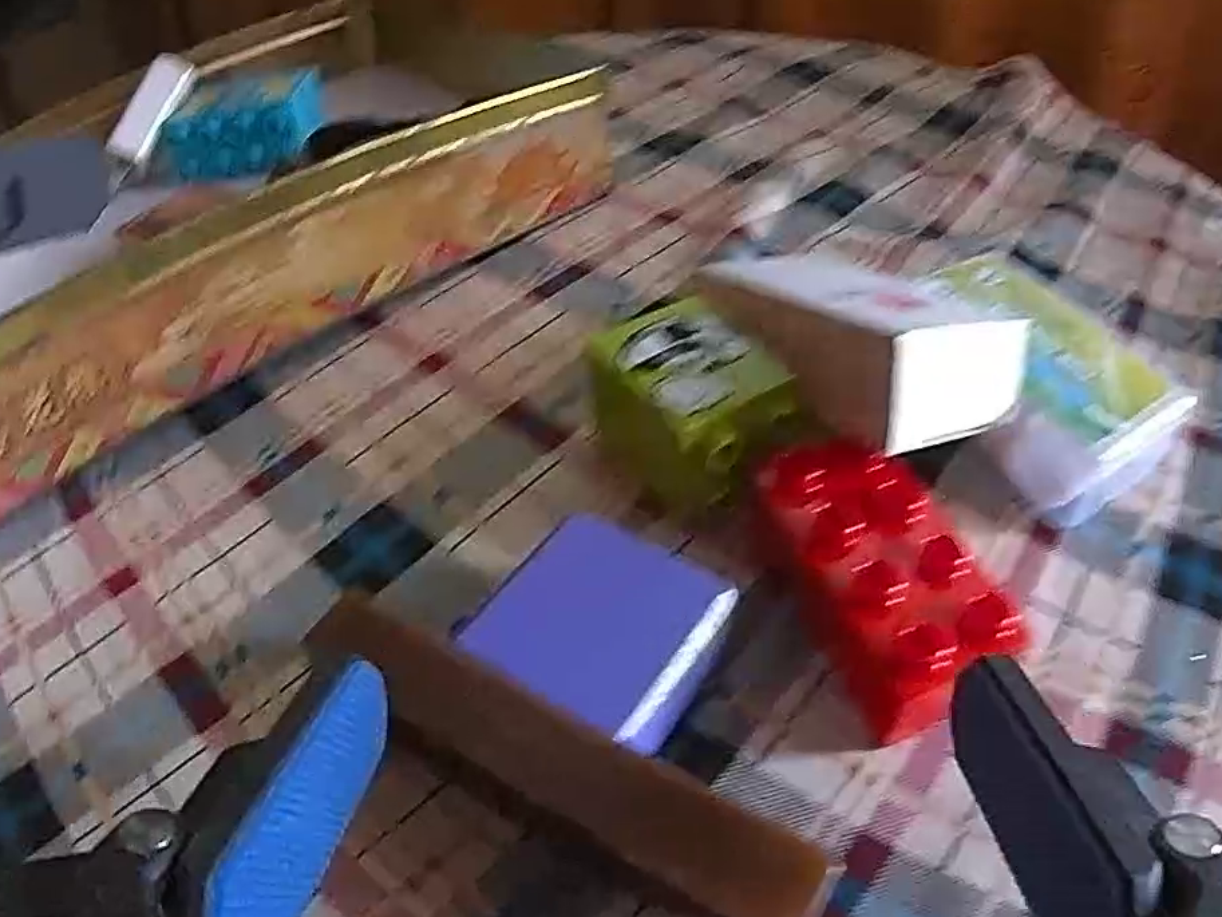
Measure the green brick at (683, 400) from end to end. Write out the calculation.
Real size: about 4.2 cm
Edges: (618, 466), (746, 338)
Size in the image = sqrt((746 - 618)^2 + (466 - 338)^2) = 181 px
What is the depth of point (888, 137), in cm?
34.2
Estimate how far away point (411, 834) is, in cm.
13.0
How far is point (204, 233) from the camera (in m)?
0.187
